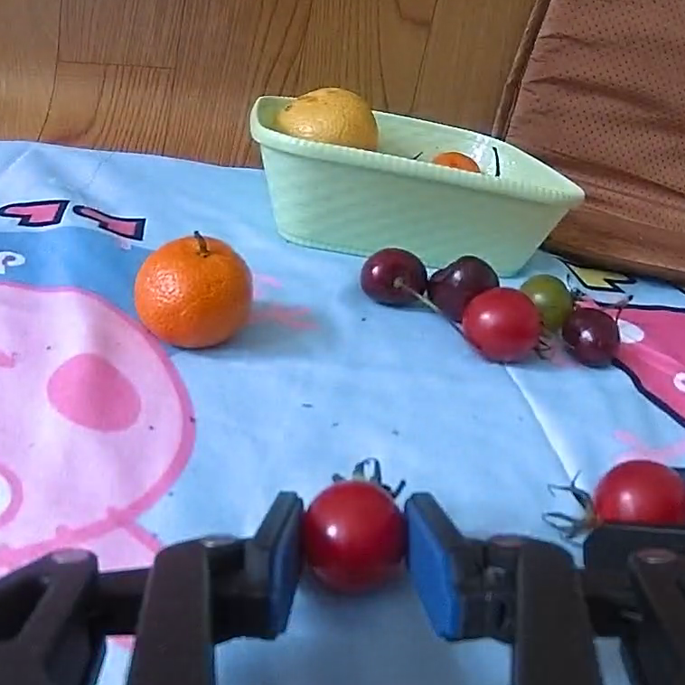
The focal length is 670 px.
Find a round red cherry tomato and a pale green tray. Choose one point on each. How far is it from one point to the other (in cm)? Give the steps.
Round red cherry tomato: at (635, 492), depth ≈ 17.4 cm
Pale green tray: at (334, 199), depth ≈ 30.8 cm
Gap in the image plane ≈ 14.3 cm
Depth gap = 30.8 − 17.4 = 13.4 cm
Total distance = √(gap in the image plane² + depth gap²) = √(14.3² + 13.4²) = 19.6 cm
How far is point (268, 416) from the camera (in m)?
0.207
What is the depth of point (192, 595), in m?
0.087
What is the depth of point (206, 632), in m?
0.077
